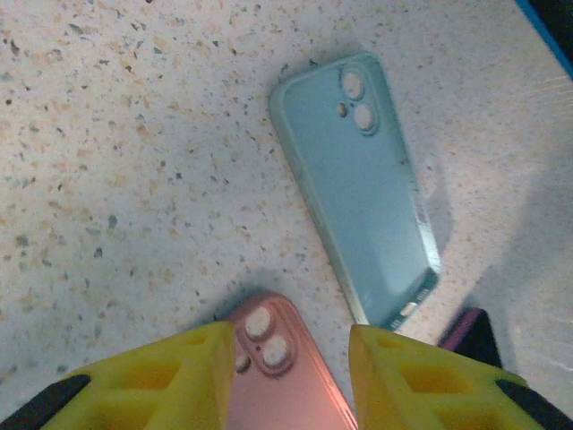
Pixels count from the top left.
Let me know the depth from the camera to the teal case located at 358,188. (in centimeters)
19.1 cm

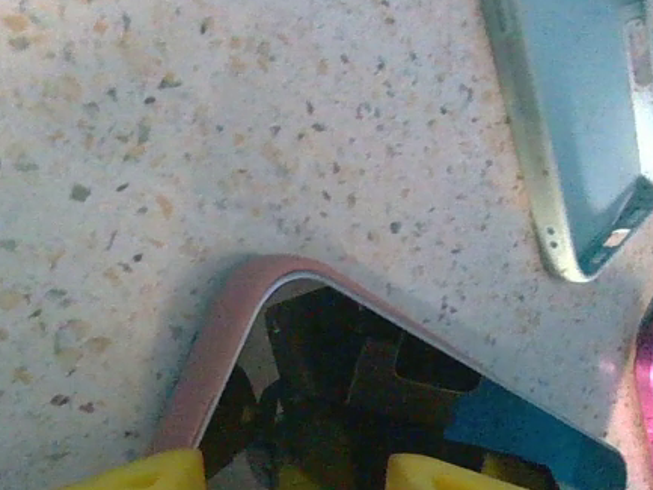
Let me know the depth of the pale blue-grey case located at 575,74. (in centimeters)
19.0 cm

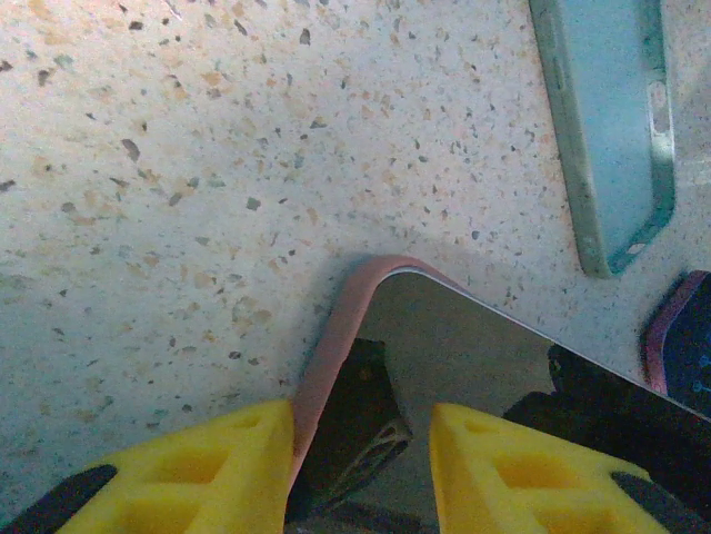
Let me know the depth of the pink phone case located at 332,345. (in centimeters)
9.9 cm

